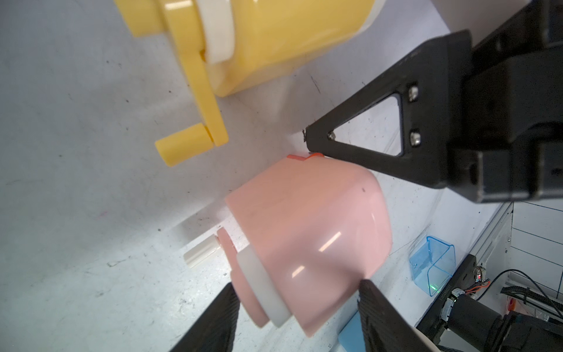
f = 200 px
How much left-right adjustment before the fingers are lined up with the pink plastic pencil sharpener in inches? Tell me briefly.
About 0.3 inches to the right, I think.
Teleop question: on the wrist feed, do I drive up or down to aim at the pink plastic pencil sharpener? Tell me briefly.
Up, toward the pink plastic pencil sharpener.
